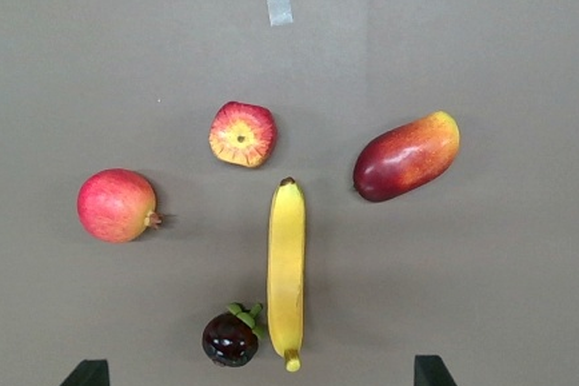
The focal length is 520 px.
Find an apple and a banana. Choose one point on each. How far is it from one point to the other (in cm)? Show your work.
Apple: pixel (244, 131), depth ≈ 50.2 cm
Banana: pixel (286, 247), depth ≈ 54.3 cm
Difference in the image plane ≈ 12.5 cm
Depth difference = 54.3 - 50.2 = 4.1 cm
Straight-line distance = sqrt(difference in the image plane^2 + depth difference^2) = sqrt(12.5^2 + 4.1^2) = 13.2 cm
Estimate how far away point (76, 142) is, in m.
0.57
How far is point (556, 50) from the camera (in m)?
0.54
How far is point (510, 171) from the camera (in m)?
0.56
